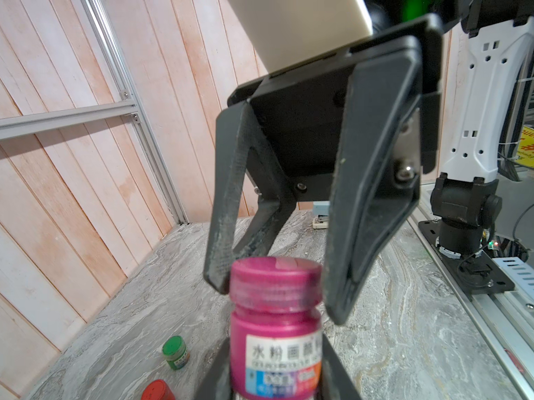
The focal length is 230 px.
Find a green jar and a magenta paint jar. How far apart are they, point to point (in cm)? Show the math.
Green jar: at (175, 349), depth ~ 35.8 cm
Magenta paint jar: at (274, 284), depth ~ 7.1 cm
Gap in the image plane ~ 23.3 cm
Depth gap = 35.8 - 7.1 = 28.7 cm
Total distance = sqrt(gap in the image plane**2 + depth gap**2) = sqrt(23.3**2 + 28.7**2) = 37.0 cm
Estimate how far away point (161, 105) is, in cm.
67.9
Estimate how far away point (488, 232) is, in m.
0.415
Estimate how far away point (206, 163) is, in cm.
74.2
